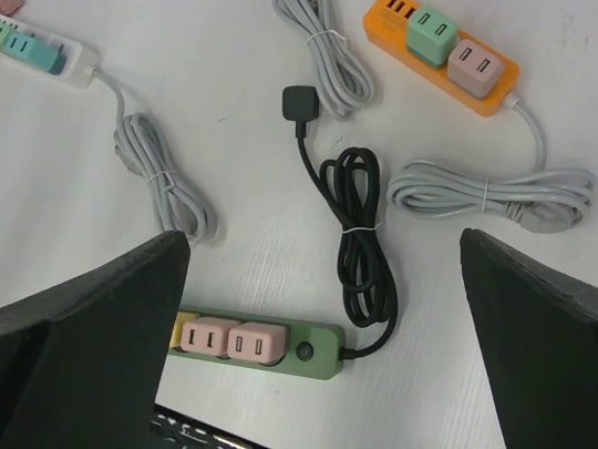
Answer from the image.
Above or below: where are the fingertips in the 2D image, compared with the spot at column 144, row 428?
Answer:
above
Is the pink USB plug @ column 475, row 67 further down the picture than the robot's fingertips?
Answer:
no
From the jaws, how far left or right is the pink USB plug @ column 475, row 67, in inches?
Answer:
right 5.0 inches
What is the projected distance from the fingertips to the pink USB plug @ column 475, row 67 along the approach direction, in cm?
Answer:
approx. 24.5 centimeters
